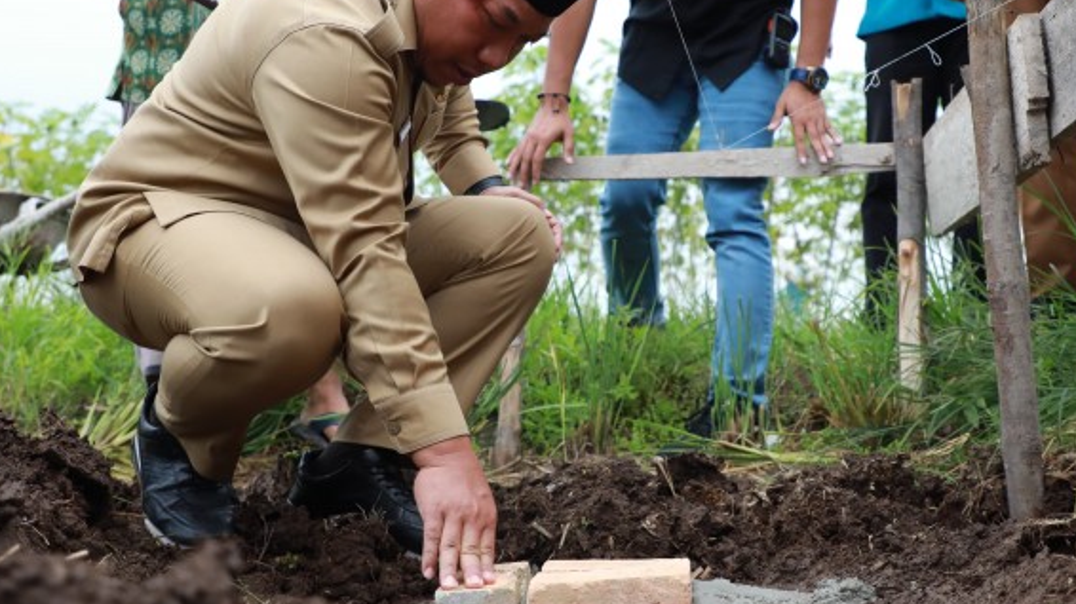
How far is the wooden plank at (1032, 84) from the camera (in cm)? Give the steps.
Opposite edges: (1024, 15), (1037, 168)
Physical span: about 28.3 cm
Apparent span = sqrt((1037 - 1024)^2 + (168 - 15)^2) = 154 px
Focal length: about 1440 px
Depth = focal length * physical span / apparent span = 1440 * 28.3 / 154 = 264.6 cm
